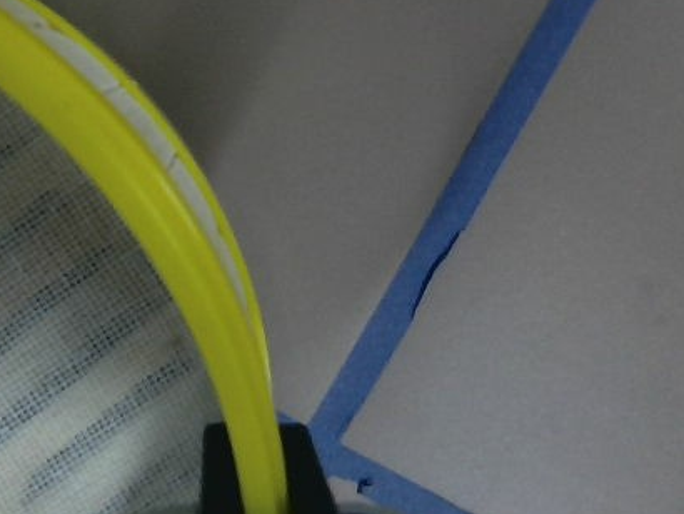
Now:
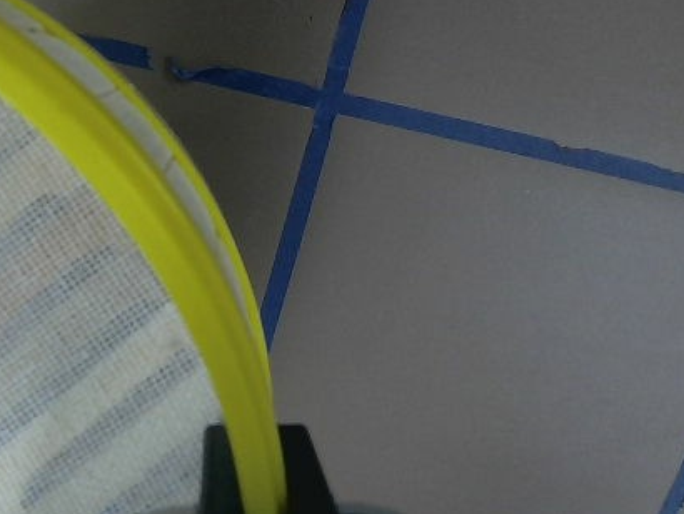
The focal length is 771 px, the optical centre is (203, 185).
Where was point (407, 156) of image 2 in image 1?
out of view
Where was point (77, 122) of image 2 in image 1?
moved
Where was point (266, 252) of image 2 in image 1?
out of view
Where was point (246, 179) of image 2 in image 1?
out of view
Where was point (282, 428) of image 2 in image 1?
on the gripper
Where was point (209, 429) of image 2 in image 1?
moved
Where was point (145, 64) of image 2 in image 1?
out of view
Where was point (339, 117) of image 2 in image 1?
out of view
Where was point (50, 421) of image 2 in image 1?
moved
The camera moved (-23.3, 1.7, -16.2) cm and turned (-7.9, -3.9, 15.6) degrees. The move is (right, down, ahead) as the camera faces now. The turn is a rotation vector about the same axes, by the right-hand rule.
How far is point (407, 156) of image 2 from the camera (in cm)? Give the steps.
Match in image 1: out of view, so can't triangulate
Estimated depth: about 36.0 cm
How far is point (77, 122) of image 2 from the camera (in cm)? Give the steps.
Match in image 1: it moved, so can't triangulate
Estimated depth: about 11.1 cm
